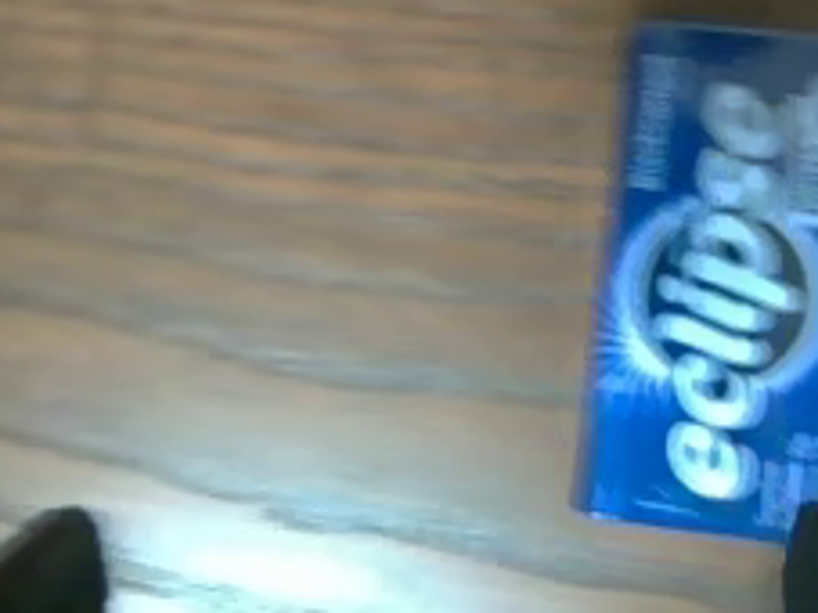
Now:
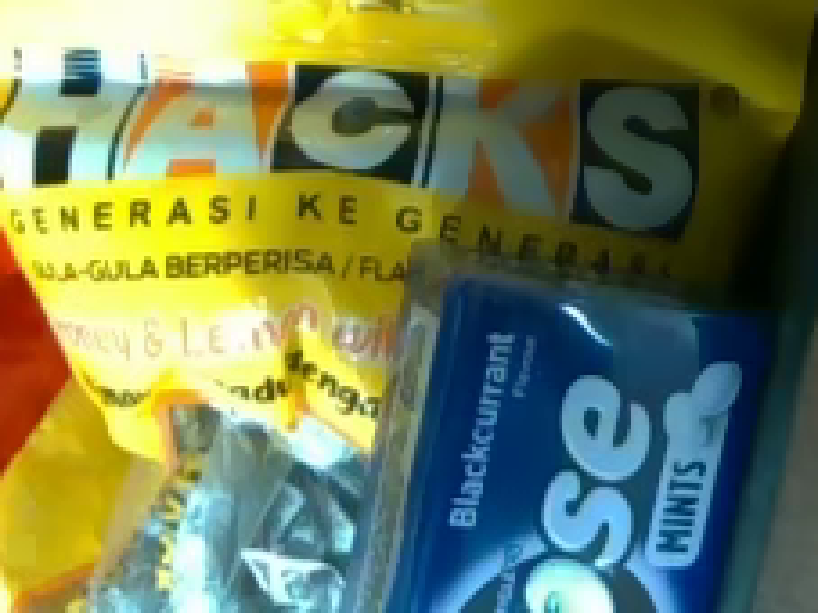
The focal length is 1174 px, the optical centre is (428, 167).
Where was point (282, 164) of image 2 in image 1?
out of view
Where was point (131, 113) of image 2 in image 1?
out of view
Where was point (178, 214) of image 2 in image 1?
out of view
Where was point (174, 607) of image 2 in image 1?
out of view
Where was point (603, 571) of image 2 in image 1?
moved
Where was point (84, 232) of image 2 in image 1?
out of view
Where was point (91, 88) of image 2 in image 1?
out of view
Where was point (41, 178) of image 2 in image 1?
out of view
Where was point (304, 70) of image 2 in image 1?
out of view
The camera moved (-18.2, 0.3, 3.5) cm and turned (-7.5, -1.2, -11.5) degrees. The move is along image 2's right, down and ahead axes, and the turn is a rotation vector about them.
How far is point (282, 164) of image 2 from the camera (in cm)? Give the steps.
Same point in image 1: out of view, so can't triangulate
Depth by eye ≈ 14.1 cm
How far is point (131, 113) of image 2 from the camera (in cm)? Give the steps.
Same point in image 1: out of view, so can't triangulate
Depth by eye ≈ 14.7 cm
